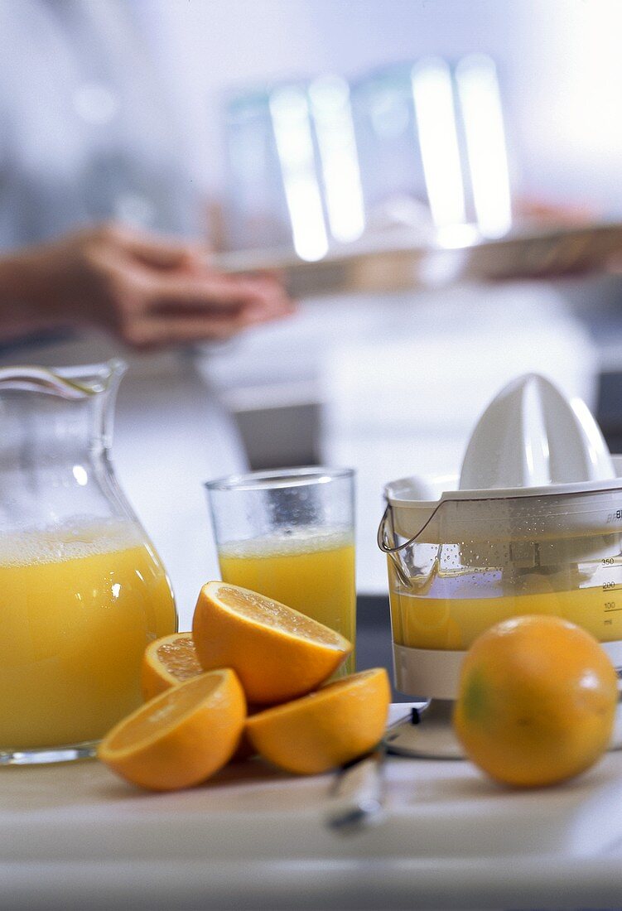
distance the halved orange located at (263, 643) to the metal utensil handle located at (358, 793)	9.6 cm
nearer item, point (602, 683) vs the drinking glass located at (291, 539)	point (602, 683)
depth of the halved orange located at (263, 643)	71.8 cm
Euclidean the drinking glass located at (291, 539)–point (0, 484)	15.8 cm
